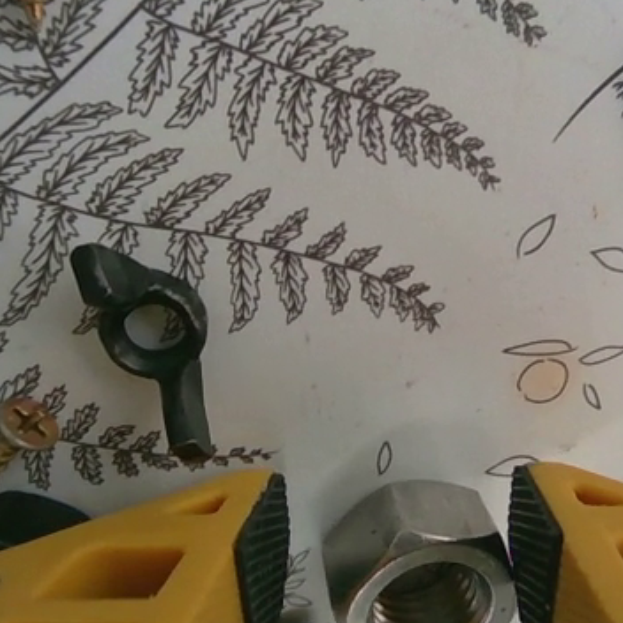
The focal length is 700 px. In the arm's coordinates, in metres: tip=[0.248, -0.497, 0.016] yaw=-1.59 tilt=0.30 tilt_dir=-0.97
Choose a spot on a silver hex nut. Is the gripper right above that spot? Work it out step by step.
Silver hex nut: pixel (415, 593)
Where the gripper would land: (399, 498)
Error right in the image ~ 0.001 m
Error up in the image ~ -0.015 m
Image right, in the arm's axes = (cos(yaw), sin(yaw)) = (cos(-1.59), sin(-1.59)) = (-0.019, -1.000)
Image up, in the arm's axes = (-sin(yaw), cos(yaw)) = (1.000, -0.019)
Move = error right * image right + error up * image up = 0.001 * (-0.019, -1.000) + (-0.015) * (1.000, -0.019) = (-0.015, -0.001) m
New position = tip + move = (0.248, -0.497) + (-0.015, -0.001) = (0.233, -0.498) m
Length of the move = sqrt((-0.015)**2 + (-0.001)**2) = 0.015 m
Lined up (within 0.02 m)? 0.015 < 0.02, so yes
